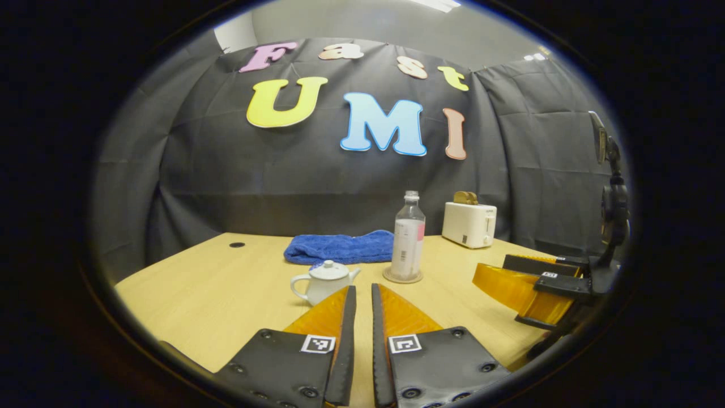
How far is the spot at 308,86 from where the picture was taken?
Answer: It's 61.5 cm away.
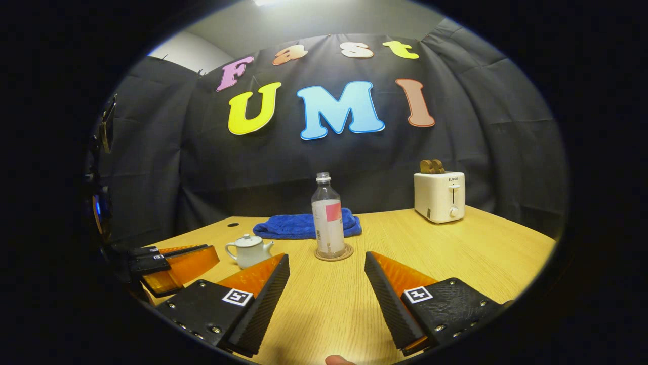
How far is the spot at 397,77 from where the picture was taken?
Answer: It's 54.8 cm away.
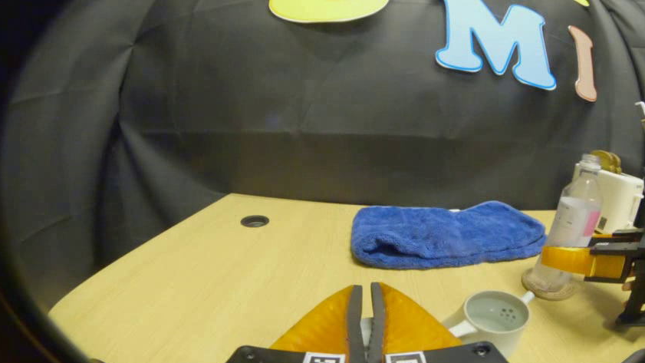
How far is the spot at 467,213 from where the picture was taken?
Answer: It's 44.1 cm away.
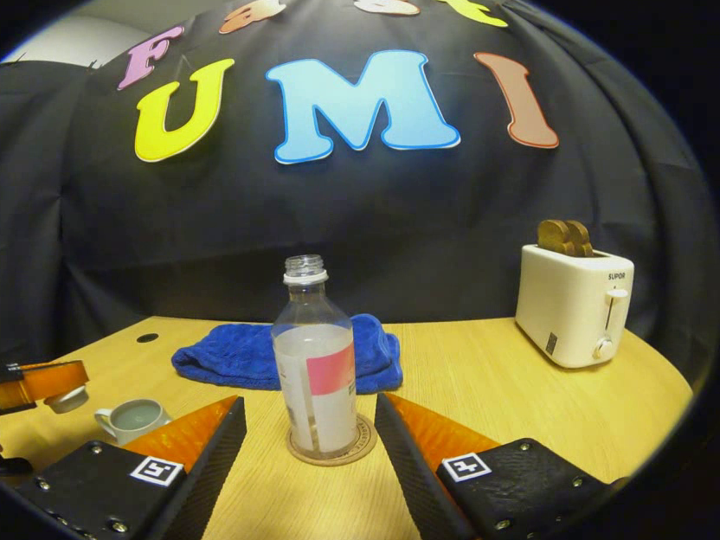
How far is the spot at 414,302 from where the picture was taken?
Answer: It's 50.9 cm away.
